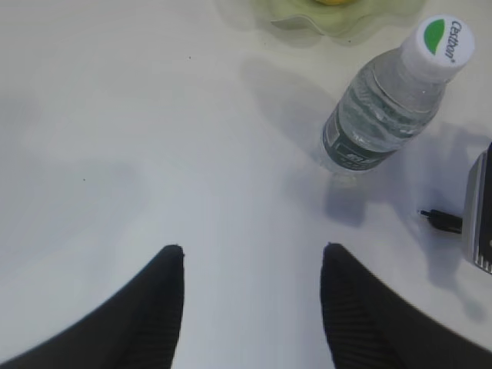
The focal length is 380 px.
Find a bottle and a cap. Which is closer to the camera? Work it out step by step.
Bottle: at (392, 99), depth: about 22.8 cm
Cap: at (440, 48), depth: about 19.0 cm
Compare the depths: 19.0 < 22.8
Answer: cap
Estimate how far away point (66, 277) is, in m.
0.317
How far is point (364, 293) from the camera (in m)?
0.087
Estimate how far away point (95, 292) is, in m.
0.315
